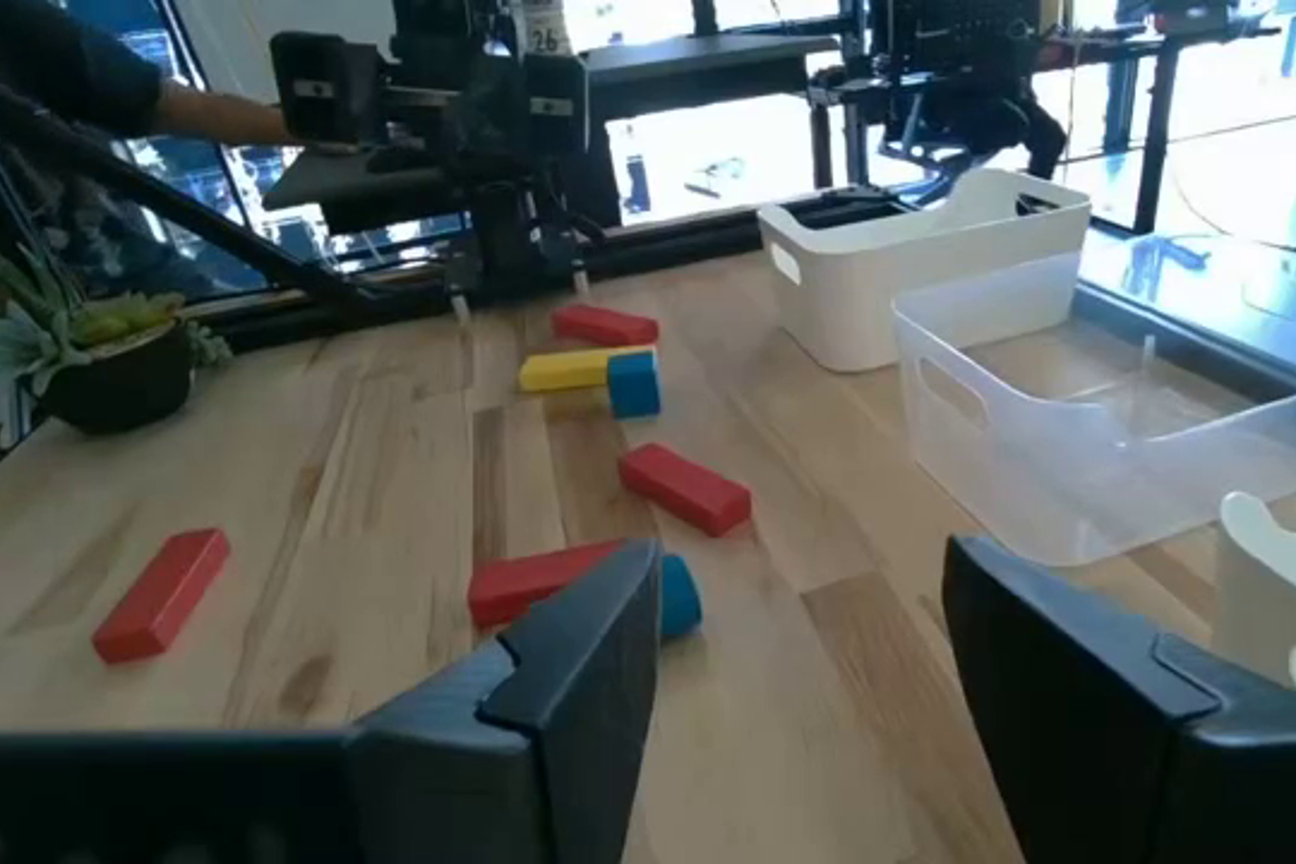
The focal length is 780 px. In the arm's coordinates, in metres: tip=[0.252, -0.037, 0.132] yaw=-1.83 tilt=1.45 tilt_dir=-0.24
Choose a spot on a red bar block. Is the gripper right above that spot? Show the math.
Red bar block: pixel (142, 625)
Where the gripper would land: below the image
Offset right in the image ≈ -0.282 m
Offset up in the image ≈ 0.166 m
Image right, in the arm's axes = (cos(yaw), sin(yaw)) = (cos(-1.83), sin(-1.83)) = (-0.256, -0.967)
Image up, in the arm's axes = (-sin(yaw), cos(yaw)) = (0.967, -0.256)
Move = offset right * image right + offset up * image up = -0.282 * (-0.256, -0.967) + 0.166 * (0.967, -0.256) = (0.233, 0.230) m
New position = tip + move = (0.252, -0.037) + (0.233, 0.230) = (0.485, 0.193) m
Distance to move = sqrt(0.233^2 + 0.230^2) = 0.327 m
Lined up (within 0.02 m)? 0.327 >= 0.02, so no
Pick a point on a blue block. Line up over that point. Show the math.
Blue block: pixel (630, 368)
Where the gripper would land: below the image
Offset right in the image ≈ -0.086 m
Offset up in the image ≈ 0.350 m
Image right, in the arm's axes = (cos(yaw), sin(yaw)) = (cos(-1.83), sin(-1.83)) = (-0.256, -0.967)
Image up, in the arm's axes = (-sin(yaw), cos(yaw)) = (0.967, -0.256)
Move = offset right * image right + offset up * image up = -0.086 * (-0.256, -0.967) + 0.350 * (0.967, -0.256) = (0.360, -0.006) m
New position = tip + move = (0.252, -0.037) + (0.360, -0.006) = (0.612, -0.043) m
Distance to move = sqrt(0.360^2 + (-0.006)^2) = 0.360 m
Already lined up (within 0.02 m)? 0.360 >= 0.02, so no
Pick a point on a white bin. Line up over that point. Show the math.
White bin: pixel (1093, 464)
Where the gripper would land: below the image
Offset right in the image ≈ 0.116 m
Offset up in the image ≈ 0.165 m
Image right, in the arm's axes = (cos(yaw), sin(yaw)) = (cos(-1.83), sin(-1.83)) = (-0.256, -0.967)
Image up, in the arm's axes = (-sin(yaw), cos(yaw)) = (0.967, -0.256)
Move = offset right * image right + offset up * image up = 0.116 * (-0.256, -0.967) + 0.165 * (0.967, -0.256) = (0.130, -0.154) m
New position = tip + move = (0.252, -0.037) + (0.130, -0.154) = (0.382, -0.191) m
Distance to move = sqrt(0.130^2 + (-0.154)^2) = 0.202 m
Already lined up (within 0.02 m)? 0.202 >= 0.02, so no
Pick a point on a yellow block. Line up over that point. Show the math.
Yellow block: pixel (565, 370)
Where the gripper would land: below the image
Offset right in the image ≈ -0.137 m
Offset up in the image ≈ 0.388 m
Image right, in the arm's axes = (cos(yaw), sin(yaw)) = (cos(-1.83), sin(-1.83)) = (-0.256, -0.967)
Image up, in the arm's axes = (-sin(yaw), cos(yaw)) = (0.967, -0.256)
Move = offset right * image right + offset up * image up = -0.137 * (-0.256, -0.967) + 0.388 * (0.967, -0.256) = (0.410, 0.033) m
New position = tip + move = (0.252, -0.037) + (0.410, 0.033) = (0.662, -0.004) m
Distance to move = sqrt(0.410^2 + 0.033^2) = 0.411 m
Already lined up (within 0.02 m)? 0.411 >= 0.02, so no
